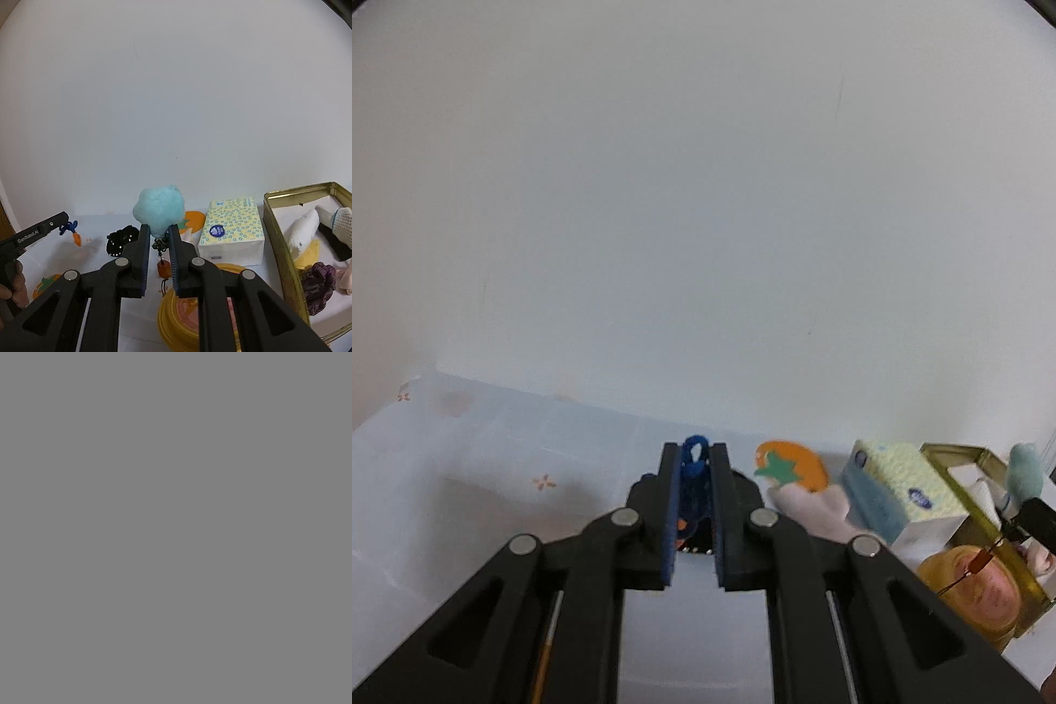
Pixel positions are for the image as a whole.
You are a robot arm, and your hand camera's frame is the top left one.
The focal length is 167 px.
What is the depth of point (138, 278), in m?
0.07
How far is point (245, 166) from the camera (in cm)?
31.0
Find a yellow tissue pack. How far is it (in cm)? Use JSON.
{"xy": [233, 230], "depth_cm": 19.0}
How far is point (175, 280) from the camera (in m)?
0.07
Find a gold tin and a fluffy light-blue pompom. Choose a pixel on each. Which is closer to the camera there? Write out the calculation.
Gold tin: at (281, 238), depth ~ 15.1 cm
Fluffy light-blue pompom: at (159, 210), depth ~ 11.7 cm
Depths: 11.7 < 15.1
Closer to the camera: fluffy light-blue pompom
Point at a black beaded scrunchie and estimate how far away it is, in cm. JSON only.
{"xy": [119, 241], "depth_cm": 28.0}
